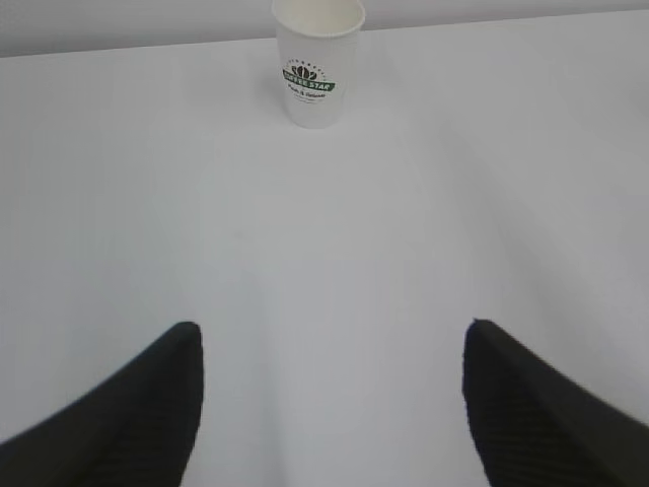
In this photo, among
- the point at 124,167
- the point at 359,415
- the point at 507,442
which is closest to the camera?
the point at 507,442

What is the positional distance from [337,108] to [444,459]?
345mm

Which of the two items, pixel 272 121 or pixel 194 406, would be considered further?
pixel 272 121

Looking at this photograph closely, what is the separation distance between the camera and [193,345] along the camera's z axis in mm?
107

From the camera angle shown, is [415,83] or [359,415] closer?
[359,415]

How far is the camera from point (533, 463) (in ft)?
0.27

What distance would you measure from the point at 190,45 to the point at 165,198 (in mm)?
253

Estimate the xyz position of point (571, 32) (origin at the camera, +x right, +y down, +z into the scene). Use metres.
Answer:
(0.336, -0.265, 0.686)

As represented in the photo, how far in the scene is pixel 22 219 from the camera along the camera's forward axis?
1.430 ft

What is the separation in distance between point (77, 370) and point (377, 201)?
0.931ft

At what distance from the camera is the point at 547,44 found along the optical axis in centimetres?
66.6

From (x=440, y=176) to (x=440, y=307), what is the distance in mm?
153

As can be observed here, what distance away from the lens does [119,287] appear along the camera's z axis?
398 mm

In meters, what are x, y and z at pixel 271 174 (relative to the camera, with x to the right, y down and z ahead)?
(-0.052, -0.052, 0.489)

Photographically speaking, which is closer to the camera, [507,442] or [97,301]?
[507,442]

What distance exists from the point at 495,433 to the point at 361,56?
23.11 inches

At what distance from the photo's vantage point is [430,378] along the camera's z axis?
365mm

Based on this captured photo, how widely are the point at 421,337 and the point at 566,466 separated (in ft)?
1.05

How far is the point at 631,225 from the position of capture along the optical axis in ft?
1.54

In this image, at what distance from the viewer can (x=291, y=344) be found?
37.6cm

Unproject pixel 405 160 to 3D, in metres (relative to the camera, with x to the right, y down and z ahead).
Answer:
(0.083, -0.068, 0.511)

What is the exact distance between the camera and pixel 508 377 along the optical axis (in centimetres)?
9.2

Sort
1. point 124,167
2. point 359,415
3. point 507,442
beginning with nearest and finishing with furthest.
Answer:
1. point 507,442
2. point 359,415
3. point 124,167
